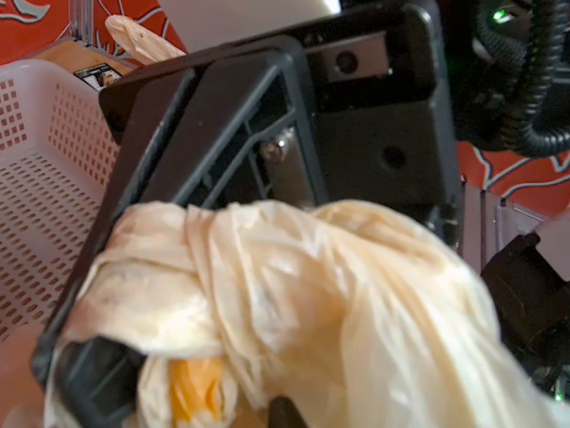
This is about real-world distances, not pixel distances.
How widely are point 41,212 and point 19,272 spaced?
80 millimetres

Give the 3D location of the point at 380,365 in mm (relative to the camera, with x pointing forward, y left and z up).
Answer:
(80, -15, -23)

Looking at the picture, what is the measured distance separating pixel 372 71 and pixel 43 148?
52.2cm

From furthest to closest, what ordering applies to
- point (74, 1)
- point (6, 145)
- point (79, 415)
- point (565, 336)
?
point (74, 1) → point (6, 145) → point (565, 336) → point (79, 415)

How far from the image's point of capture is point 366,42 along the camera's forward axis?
113 millimetres

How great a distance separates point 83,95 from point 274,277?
0.471 metres

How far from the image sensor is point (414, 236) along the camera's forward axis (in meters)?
0.096

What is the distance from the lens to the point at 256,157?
4.35 inches

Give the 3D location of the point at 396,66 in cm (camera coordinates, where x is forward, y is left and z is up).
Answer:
(11.5, -2.7, 3.5)

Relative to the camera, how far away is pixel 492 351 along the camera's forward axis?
0.085m

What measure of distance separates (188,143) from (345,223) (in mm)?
39

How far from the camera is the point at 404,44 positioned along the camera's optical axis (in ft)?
0.368

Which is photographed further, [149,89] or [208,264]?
[149,89]

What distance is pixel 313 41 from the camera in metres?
0.116

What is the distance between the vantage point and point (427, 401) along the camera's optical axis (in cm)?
7.9

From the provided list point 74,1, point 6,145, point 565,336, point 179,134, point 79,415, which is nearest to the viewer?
point 79,415

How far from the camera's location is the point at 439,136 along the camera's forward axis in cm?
11.6

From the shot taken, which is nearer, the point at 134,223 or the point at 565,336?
the point at 134,223

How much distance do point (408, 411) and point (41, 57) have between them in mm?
804

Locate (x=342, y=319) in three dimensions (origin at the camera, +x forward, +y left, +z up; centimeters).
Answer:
(8.4, -0.9, -1.7)

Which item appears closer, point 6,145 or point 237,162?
point 237,162

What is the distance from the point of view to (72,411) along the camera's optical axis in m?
0.076

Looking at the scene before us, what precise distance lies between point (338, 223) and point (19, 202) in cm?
47.7
